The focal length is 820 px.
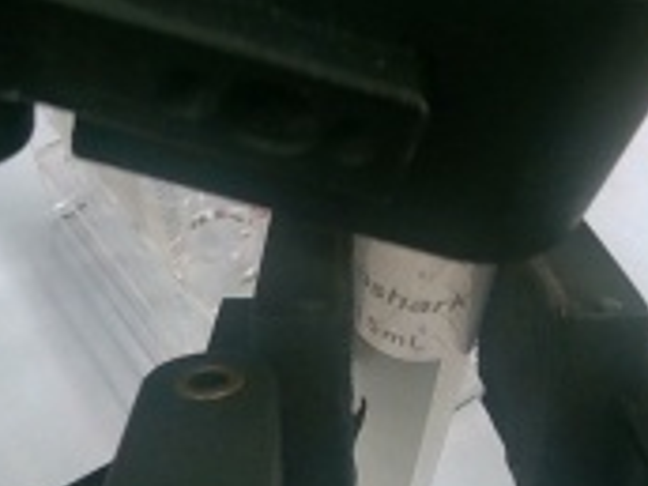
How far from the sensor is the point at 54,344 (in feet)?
0.876

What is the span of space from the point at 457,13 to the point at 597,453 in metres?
0.049

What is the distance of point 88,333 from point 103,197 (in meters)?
0.057

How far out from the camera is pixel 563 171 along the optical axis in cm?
5.4

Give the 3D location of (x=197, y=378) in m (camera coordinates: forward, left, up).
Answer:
(0.073, 0.011, -0.012)

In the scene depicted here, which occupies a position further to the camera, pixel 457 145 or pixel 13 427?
pixel 13 427

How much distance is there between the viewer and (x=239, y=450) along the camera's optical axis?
0.206ft

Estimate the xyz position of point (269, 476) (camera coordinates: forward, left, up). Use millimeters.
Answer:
(60, 4, -17)

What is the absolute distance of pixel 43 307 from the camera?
0.279 m

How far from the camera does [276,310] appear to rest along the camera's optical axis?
0.074m

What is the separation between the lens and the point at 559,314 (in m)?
0.074

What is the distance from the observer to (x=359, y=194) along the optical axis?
0.056 metres

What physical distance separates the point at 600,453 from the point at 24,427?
206 millimetres

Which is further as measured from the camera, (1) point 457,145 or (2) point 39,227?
(2) point 39,227

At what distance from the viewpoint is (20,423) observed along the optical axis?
245 mm

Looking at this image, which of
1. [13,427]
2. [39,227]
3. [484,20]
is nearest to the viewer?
[484,20]

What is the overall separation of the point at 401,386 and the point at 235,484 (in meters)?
0.036

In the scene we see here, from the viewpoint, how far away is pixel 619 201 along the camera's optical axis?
311 mm

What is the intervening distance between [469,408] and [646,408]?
17.7 cm

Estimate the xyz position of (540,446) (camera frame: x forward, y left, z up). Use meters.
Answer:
(0.078, -0.021, -0.020)

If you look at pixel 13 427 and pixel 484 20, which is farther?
pixel 13 427

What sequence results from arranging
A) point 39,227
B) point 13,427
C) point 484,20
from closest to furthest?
point 484,20, point 13,427, point 39,227
